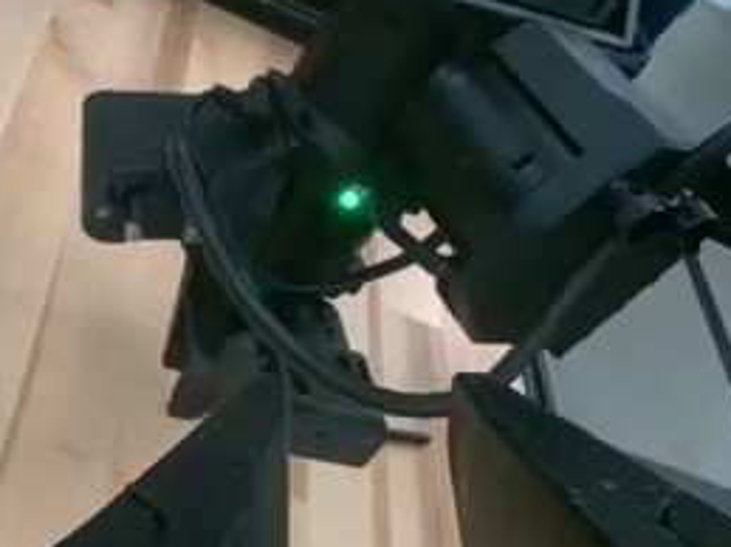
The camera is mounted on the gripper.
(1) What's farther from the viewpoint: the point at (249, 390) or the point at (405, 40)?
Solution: The point at (405, 40), it's more distant.
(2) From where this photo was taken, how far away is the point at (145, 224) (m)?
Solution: The depth is 0.294 m.
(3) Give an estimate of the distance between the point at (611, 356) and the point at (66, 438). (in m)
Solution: It comes to 1.941 m.
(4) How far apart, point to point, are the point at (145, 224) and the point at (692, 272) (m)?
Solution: Just about 2.550 m.
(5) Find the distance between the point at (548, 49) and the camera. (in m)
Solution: Depth: 0.245 m.
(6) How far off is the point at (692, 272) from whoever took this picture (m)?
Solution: 2.644 m.
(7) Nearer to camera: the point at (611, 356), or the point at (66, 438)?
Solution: Closer: the point at (66, 438)
